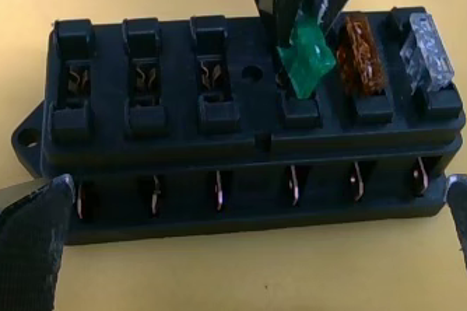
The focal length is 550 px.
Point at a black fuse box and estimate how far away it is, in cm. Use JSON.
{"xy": [178, 126], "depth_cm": 12.6}
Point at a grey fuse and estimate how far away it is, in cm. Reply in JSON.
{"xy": [429, 70], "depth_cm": 12.7}
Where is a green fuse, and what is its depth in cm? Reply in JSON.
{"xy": [309, 59], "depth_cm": 11.7}
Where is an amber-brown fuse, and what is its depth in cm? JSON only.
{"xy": [358, 60], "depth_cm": 12.9}
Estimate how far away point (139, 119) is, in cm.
12.3
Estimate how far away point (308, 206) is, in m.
0.14
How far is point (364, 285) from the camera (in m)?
0.14
